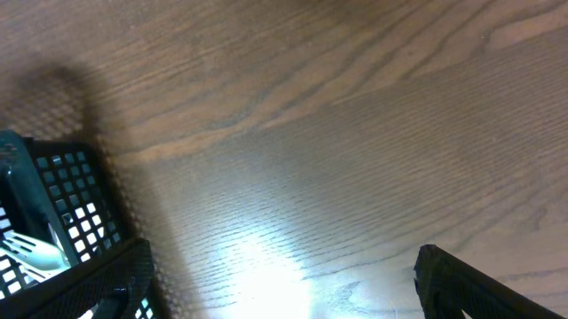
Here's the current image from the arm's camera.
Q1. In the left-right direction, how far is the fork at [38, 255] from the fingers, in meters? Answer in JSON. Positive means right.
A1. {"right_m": -0.243}

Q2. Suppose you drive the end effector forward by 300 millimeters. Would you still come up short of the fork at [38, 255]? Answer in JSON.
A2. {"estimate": false}

